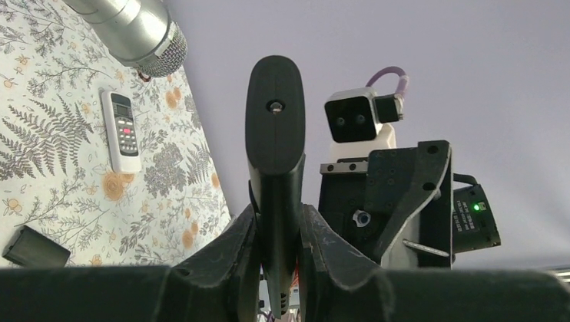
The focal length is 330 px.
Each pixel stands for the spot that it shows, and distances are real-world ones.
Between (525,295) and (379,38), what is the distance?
803 mm

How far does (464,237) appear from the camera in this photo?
27.2 cm

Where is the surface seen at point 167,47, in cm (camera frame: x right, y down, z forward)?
(-7.6, -7.4, 21.5)

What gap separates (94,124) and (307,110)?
482 mm

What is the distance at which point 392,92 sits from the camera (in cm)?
77.6

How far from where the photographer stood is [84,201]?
45.1 cm

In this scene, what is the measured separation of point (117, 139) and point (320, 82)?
1.569 ft

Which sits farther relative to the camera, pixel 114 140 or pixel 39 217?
pixel 114 140

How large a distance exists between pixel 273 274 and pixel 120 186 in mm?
478

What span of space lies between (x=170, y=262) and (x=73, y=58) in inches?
14.79

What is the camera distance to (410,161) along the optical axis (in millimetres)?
244

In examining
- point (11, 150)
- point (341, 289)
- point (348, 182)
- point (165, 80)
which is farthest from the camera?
point (165, 80)

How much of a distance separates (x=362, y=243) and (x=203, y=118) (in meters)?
0.708

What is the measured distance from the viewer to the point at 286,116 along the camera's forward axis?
80mm

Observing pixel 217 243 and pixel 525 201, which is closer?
pixel 217 243

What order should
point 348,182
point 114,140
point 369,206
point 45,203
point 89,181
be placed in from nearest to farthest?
point 369,206
point 348,182
point 45,203
point 89,181
point 114,140

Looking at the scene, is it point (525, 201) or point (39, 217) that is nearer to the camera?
point (39, 217)

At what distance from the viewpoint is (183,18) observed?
81.9 cm

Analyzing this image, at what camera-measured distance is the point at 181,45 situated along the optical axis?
0.233 meters

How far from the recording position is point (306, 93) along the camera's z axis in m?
0.817

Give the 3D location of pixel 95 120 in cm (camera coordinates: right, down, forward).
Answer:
(-28.8, -6.1, 50.3)

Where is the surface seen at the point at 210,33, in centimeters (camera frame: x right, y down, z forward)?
(-18.4, -31.4, 81.9)

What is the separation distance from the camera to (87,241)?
44.3 centimetres
